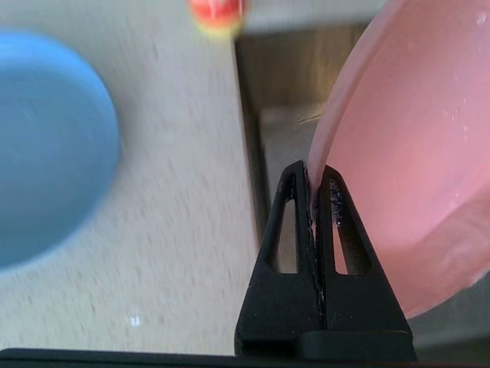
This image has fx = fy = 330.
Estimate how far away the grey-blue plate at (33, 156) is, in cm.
29.0
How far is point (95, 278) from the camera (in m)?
0.277
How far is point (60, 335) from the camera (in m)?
0.269
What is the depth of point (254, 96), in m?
0.332
